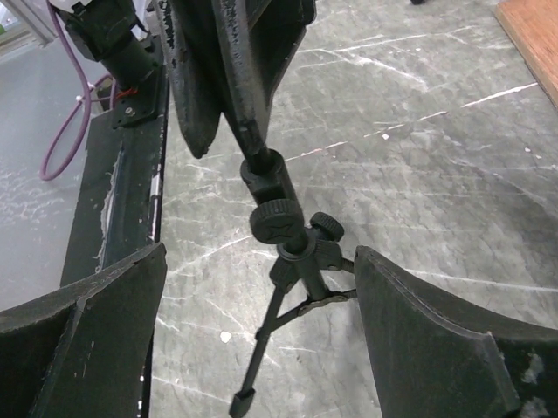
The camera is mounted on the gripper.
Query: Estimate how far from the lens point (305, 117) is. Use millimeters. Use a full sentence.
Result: Along the camera's viewing axis, point (305, 117) is 430mm out.
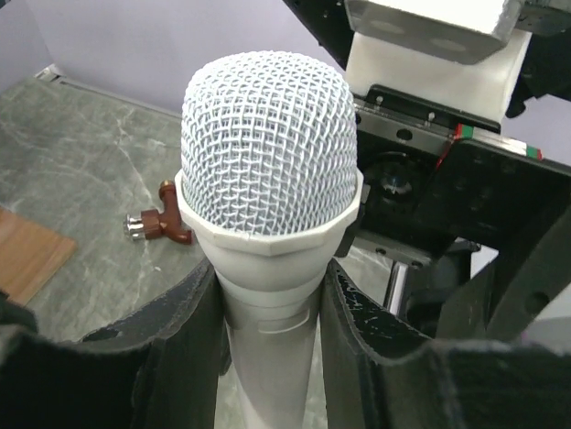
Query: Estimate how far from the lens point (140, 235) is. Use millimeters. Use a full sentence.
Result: Along the camera's viewing axis, point (140, 235) is 509mm out.
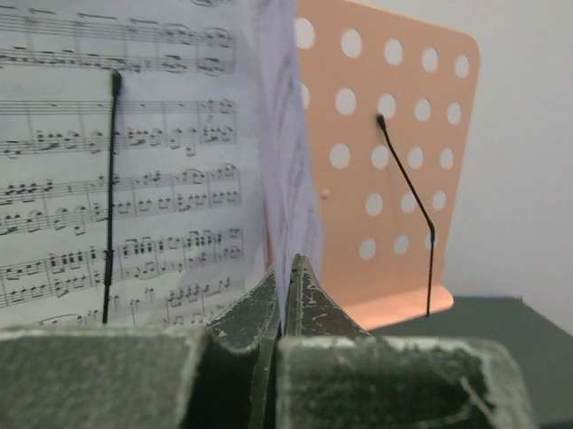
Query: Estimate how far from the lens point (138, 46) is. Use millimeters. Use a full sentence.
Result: Along the camera's viewing axis, point (138, 46) is 221mm out.
